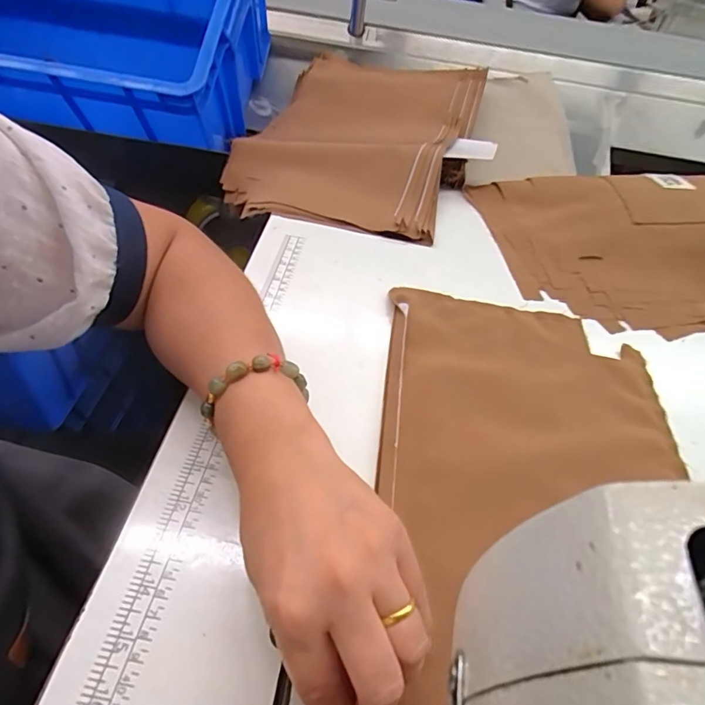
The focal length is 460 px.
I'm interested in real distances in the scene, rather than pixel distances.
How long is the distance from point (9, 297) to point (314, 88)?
0.638 metres

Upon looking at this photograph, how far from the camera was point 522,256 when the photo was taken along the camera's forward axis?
0.509m

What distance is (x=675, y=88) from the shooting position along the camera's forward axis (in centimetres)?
82.9

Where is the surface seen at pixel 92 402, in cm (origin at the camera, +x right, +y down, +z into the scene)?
(-46.1, 8.9, 82.2)

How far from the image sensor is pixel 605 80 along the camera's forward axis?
2.787 feet

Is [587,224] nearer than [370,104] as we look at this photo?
Yes

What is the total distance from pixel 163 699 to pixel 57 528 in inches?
8.92

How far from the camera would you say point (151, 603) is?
25.5cm

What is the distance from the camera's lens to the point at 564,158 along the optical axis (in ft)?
2.605

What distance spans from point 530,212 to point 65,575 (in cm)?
60.5

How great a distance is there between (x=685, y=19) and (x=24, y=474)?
1.578 meters

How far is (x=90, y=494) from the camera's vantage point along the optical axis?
419 millimetres

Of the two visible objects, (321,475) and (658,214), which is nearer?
(321,475)

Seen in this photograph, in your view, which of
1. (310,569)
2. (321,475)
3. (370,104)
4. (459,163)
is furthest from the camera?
(370,104)

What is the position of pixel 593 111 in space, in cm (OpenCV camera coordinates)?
(43.3, -43.3, 83.5)

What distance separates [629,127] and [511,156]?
0.195 m

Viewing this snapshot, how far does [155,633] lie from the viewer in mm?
247

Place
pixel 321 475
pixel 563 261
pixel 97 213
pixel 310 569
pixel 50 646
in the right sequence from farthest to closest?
pixel 563 261
pixel 50 646
pixel 97 213
pixel 321 475
pixel 310 569

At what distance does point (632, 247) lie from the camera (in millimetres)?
507

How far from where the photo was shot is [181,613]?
10.01 inches

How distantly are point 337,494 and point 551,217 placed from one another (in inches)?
17.82

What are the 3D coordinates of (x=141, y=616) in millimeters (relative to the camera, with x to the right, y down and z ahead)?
(-114, 143, 251)

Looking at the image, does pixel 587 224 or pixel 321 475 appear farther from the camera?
pixel 587 224
